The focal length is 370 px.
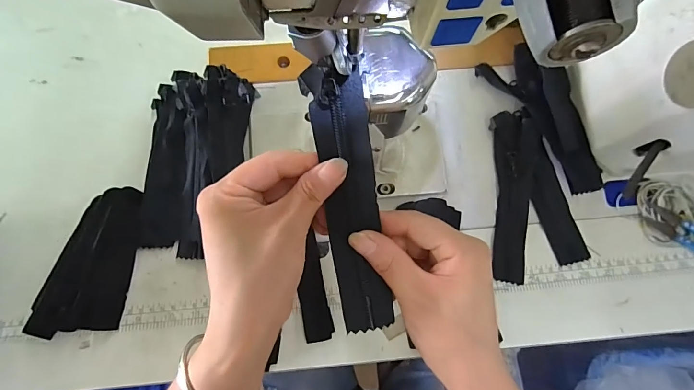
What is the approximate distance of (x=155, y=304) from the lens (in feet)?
1.16

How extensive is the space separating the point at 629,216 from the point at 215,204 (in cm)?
40.3

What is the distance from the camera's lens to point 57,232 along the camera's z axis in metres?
0.38

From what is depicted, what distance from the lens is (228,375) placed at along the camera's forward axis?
8.22 inches

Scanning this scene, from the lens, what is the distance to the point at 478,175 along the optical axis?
0.39m

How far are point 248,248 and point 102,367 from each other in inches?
9.81

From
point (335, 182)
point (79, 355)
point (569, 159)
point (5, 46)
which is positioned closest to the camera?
point (335, 182)

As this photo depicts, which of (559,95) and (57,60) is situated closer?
(559,95)

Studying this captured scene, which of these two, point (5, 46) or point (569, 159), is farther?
point (5, 46)

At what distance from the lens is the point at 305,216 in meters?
0.22

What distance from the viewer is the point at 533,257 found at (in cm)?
36.6

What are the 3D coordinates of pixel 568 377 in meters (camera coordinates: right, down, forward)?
(0.326, 0.269, 0.540)

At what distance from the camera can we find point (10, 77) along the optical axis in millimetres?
428

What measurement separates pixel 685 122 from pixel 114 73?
0.56m

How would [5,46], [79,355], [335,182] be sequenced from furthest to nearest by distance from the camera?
1. [5,46]
2. [79,355]
3. [335,182]

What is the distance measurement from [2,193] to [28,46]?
185 mm

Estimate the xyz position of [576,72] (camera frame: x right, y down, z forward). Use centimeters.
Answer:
(24.5, -13.1, 39.0)

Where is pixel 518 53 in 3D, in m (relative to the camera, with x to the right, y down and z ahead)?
(0.186, -0.154, 0.397)

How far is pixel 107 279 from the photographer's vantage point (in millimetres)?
346

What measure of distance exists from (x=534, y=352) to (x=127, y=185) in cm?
61.9

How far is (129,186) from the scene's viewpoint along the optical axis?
0.38 meters

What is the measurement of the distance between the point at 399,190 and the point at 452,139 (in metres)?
0.08

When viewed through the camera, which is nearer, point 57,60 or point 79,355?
point 79,355
